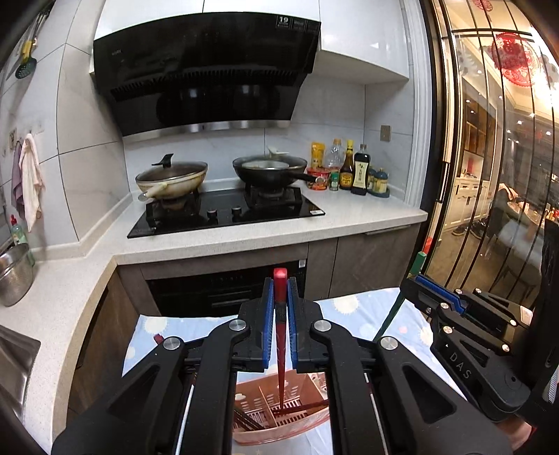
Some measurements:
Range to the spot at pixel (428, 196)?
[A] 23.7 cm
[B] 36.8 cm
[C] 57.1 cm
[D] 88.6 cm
[D] 88.6 cm
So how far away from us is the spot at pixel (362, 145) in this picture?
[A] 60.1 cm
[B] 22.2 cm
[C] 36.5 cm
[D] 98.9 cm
[D] 98.9 cm
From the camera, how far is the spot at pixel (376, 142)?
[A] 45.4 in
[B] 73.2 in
[A] 45.4 in
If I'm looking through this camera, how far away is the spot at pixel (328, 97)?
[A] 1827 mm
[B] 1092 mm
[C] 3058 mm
[B] 1092 mm
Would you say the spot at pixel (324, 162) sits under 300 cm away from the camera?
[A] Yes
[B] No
[A] Yes
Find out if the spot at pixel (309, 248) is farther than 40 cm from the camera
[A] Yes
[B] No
[A] Yes
